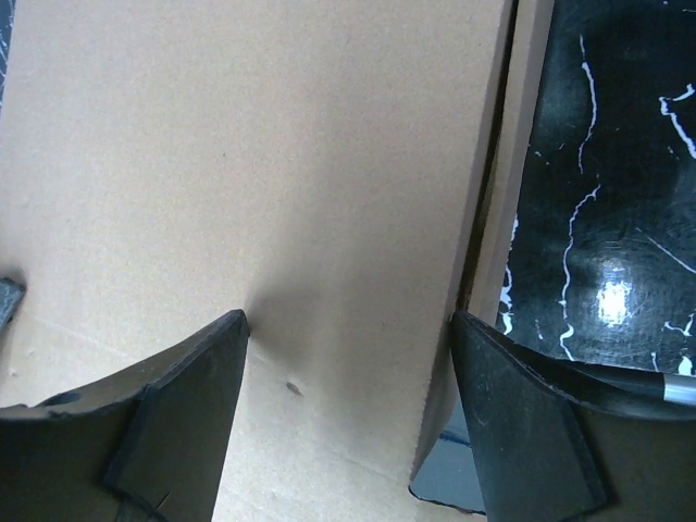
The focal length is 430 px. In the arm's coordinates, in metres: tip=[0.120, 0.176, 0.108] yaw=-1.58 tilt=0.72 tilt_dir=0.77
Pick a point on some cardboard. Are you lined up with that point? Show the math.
Cardboard: at (269, 158)
Spot straight below the gripper: (347, 321)
Error right in the image ≈ -0.031 m
Error up in the image ≈ 0.054 m
Image right, in the arm's axes = (cos(yaw), sin(yaw)) = (cos(-1.58), sin(-1.58)) = (-0.009, -1.000)
Image up, in the arm's axes = (-sin(yaw), cos(yaw)) = (1.000, -0.009)
Move = error right × image right + error up × image up = -0.031 × (-0.009, -1.000) + 0.054 × (1.000, -0.009) = (0.054, 0.031) m
New position = tip + move = (0.120, 0.176) + (0.054, 0.031) = (0.174, 0.207) m
Distance to move = √(0.054² + 0.031²) = 0.062 m
Lined up (within 0.02 m)? 0.062 ≥ 0.02, so no
